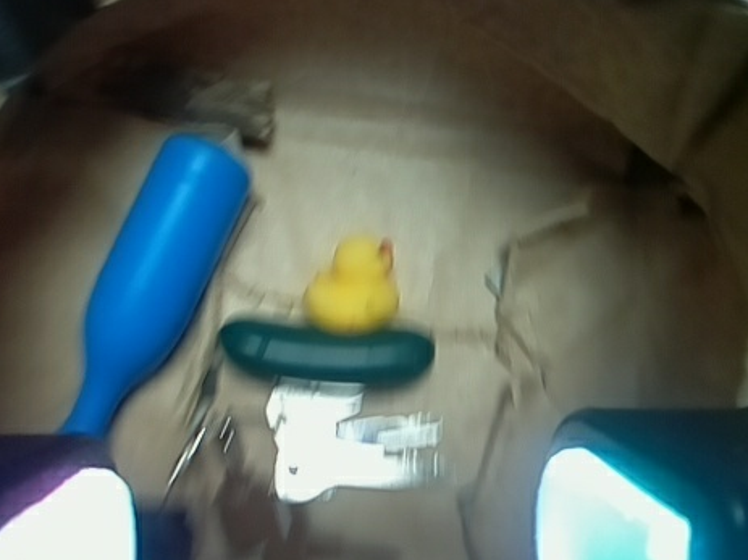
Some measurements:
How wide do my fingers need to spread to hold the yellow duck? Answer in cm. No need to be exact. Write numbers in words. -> three centimetres
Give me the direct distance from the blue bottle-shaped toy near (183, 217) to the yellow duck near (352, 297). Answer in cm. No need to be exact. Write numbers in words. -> six centimetres
